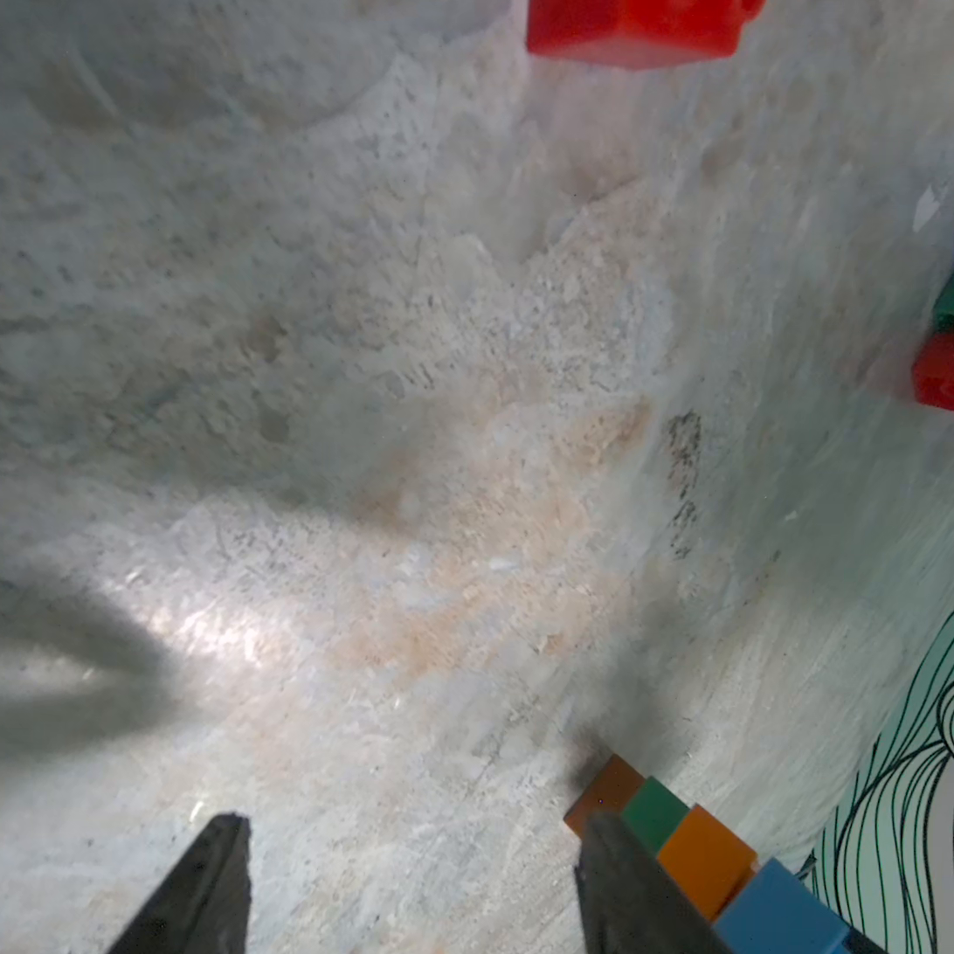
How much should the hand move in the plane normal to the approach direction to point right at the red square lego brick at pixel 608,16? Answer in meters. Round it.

right 0.03 / up 0.11

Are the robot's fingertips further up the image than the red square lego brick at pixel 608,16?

no

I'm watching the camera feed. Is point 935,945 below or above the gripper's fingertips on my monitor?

below

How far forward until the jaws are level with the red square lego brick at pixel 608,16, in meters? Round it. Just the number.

0.04

